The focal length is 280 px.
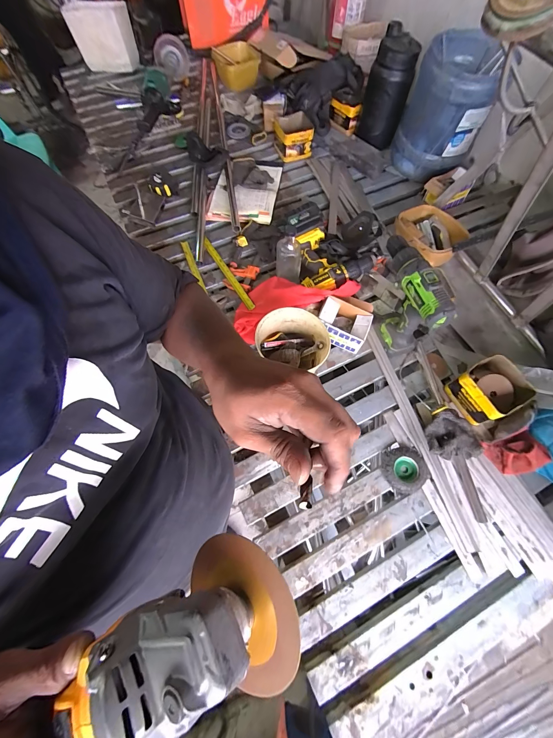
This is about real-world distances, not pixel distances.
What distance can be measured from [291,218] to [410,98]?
527 millimetres

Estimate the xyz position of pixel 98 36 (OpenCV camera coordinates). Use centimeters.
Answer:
(-69.6, -129.9, 110.9)

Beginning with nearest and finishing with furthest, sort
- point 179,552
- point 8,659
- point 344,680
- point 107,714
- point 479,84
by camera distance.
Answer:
1. point 107,714
2. point 8,659
3. point 179,552
4. point 344,680
5. point 479,84

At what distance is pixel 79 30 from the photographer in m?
1.11

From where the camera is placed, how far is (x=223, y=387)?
9.68 inches

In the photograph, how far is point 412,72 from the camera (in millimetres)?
835

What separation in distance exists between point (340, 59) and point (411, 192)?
1.609 ft

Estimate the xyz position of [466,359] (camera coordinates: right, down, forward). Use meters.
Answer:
(0.482, -0.023, 0.720)

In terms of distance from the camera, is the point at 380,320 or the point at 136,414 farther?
the point at 380,320

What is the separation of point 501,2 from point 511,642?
1.50 metres

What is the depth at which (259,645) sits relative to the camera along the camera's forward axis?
200 mm

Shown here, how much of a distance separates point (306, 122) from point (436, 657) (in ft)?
4.92

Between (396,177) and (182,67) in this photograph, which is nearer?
(396,177)

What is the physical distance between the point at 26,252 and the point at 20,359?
76 mm

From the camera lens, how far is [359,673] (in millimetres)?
509

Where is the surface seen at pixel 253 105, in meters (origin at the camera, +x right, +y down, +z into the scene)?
(-0.088, -1.013, 1.090)

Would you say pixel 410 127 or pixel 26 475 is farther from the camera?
pixel 410 127

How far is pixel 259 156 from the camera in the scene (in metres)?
1.04

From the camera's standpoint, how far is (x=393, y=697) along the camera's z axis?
19.39 inches

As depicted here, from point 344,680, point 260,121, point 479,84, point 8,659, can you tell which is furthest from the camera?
point 260,121

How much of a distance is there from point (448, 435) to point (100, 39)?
73.31 inches

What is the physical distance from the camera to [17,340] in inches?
6.89

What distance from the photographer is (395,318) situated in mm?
732
